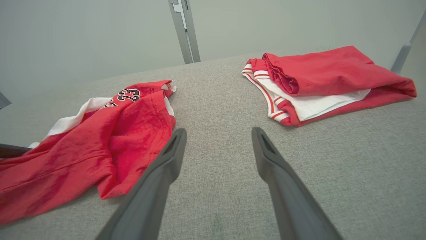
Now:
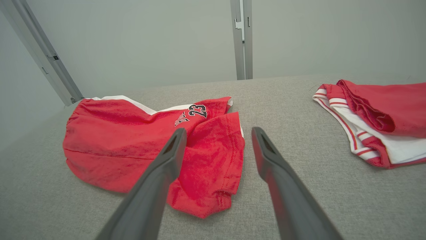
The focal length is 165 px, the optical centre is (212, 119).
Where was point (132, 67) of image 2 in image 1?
[66, 64]
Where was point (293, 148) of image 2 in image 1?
[218, 121]
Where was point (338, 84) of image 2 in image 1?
[263, 57]
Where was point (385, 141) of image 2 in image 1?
[294, 102]
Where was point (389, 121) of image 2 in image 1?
[296, 84]
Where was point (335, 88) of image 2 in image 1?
[259, 61]
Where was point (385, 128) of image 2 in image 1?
[294, 91]
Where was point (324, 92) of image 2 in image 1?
[250, 66]
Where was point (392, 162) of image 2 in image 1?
[300, 119]
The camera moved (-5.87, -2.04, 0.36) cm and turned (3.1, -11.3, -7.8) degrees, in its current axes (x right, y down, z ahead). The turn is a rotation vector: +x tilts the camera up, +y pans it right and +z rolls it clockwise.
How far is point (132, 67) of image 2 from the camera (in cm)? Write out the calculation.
In image 1: (66, 64)
Lens distortion: too large to triangulate
Estimated depth ≈ 84.7 cm
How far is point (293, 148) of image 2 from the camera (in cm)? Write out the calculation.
In image 1: (218, 121)
Lens distortion: small
Without the rotation = (218, 121) rotated by (-3.1, 11.3, 7.8) degrees = (250, 133)
Shift in x = 250 - 293 = -43 px
Pixels from centre = 250 - 212 = 38 px
Depth = (focal length × move right - pixels from centre × move ahead) / shift = (165 × (-5.87) - 38 × 0.36) / (-43) = (-968.55 - 13.68) / (-43) = -982.23 / (-43) = 22.8 cm
